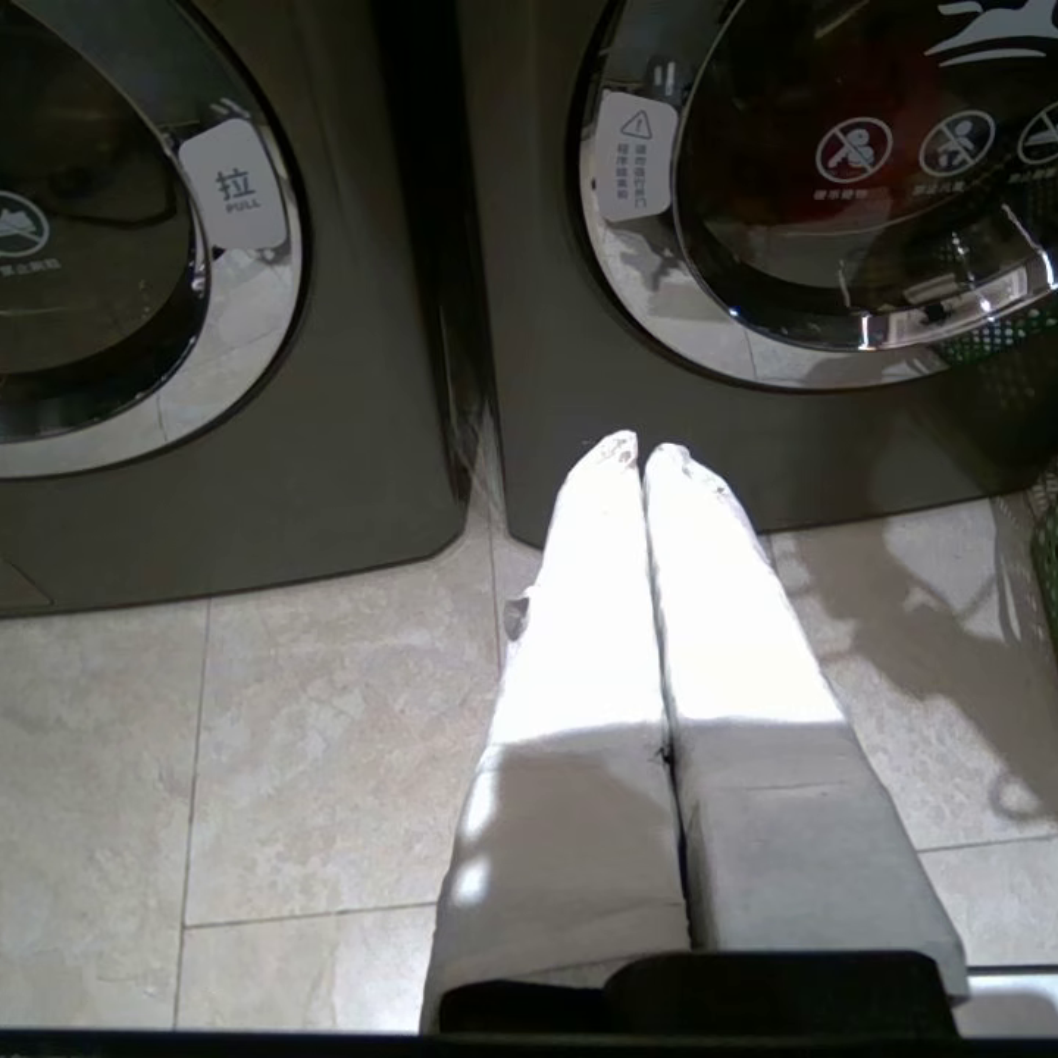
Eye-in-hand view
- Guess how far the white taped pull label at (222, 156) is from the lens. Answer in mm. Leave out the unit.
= 622
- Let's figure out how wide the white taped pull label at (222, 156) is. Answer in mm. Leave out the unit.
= 57
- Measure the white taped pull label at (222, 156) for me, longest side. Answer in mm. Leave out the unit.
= 91
